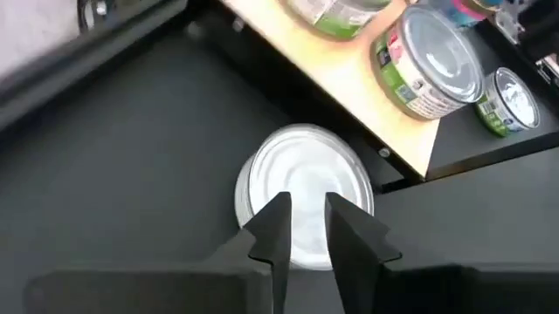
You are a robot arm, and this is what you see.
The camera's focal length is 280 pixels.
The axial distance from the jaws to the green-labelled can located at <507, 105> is 24.0 cm.
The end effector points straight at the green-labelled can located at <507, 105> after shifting 25.8 cm to the right and 0.2 cm up.
